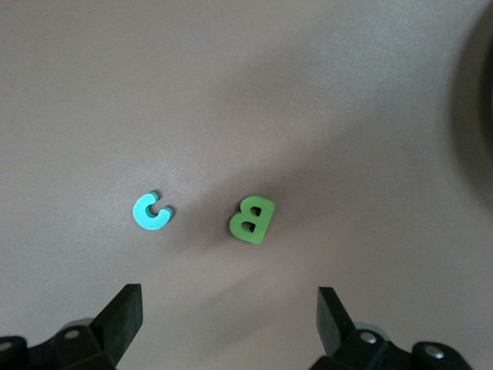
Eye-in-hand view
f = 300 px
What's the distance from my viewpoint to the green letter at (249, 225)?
210 millimeters
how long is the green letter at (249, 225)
32 millimeters
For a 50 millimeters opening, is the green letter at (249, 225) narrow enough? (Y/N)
Y
